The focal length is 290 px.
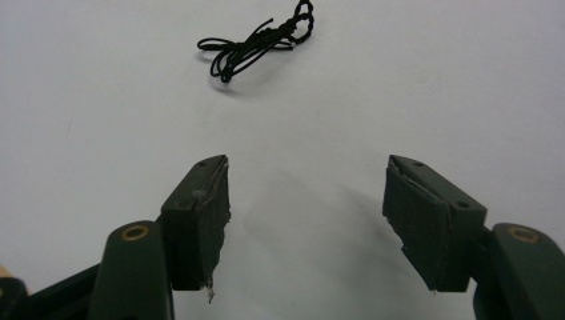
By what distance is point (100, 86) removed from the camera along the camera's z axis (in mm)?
160

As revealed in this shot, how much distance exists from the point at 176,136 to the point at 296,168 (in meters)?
0.061

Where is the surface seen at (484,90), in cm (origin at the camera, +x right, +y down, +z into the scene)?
(10.1, -3.5, 14.3)

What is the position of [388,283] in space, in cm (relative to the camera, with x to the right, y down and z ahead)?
(3.9, 4.5, 10.6)

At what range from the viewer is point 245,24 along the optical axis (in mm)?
177

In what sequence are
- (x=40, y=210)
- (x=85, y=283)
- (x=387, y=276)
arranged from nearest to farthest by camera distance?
(x=85, y=283) < (x=387, y=276) < (x=40, y=210)

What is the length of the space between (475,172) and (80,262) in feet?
0.554

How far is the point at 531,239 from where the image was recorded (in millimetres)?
61

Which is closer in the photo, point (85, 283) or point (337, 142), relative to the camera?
point (85, 283)

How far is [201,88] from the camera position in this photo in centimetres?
15.5

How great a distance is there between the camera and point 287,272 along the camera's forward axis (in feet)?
0.360

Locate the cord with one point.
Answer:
(257, 42)

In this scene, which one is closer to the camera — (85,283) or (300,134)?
(85,283)

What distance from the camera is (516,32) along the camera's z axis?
0.527ft

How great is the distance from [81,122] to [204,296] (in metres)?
0.111

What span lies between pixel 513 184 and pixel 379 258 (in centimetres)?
6.7

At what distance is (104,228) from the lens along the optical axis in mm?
122

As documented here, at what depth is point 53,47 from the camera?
0.585 feet
